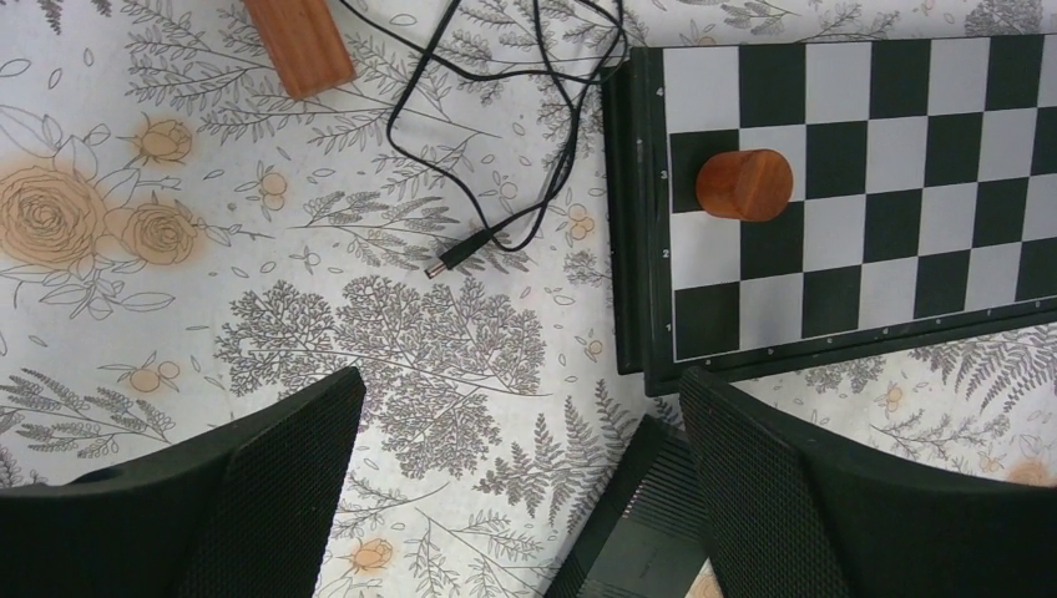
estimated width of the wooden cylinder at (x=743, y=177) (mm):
28
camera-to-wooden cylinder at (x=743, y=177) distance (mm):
215
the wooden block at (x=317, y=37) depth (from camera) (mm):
217
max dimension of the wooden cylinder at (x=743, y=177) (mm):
39
